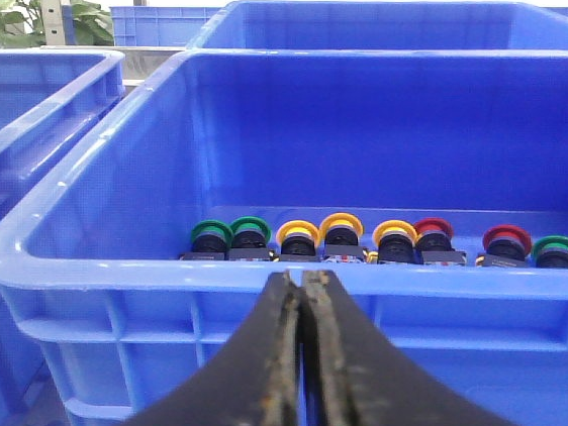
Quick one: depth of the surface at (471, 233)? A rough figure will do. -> 48 centimetres or so.
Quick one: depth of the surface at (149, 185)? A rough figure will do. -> 34 centimetres or so.
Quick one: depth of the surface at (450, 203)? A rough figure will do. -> 50 centimetres or so.
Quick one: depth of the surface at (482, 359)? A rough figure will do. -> 19 centimetres or so.
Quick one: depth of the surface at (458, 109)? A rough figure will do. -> 45 centimetres or so.
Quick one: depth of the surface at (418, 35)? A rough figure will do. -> 72 centimetres or so.
